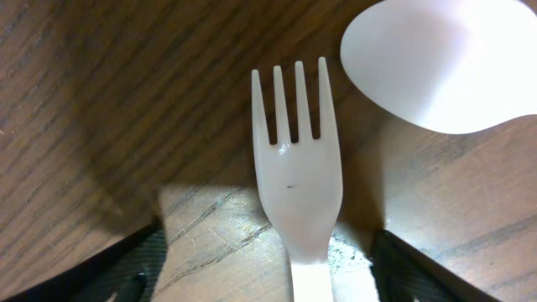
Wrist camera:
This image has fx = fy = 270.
camera to the white fork at <297, 167> distance pls
Roughly 8.5 centimeters
How far do I shift left or right to line up with the white fork at <297, 167>?
Right by 1.0 centimeters
Give the lateral move that would center the gripper on the white plastic utensil at <439, 54>.
Right by 4.6 centimeters
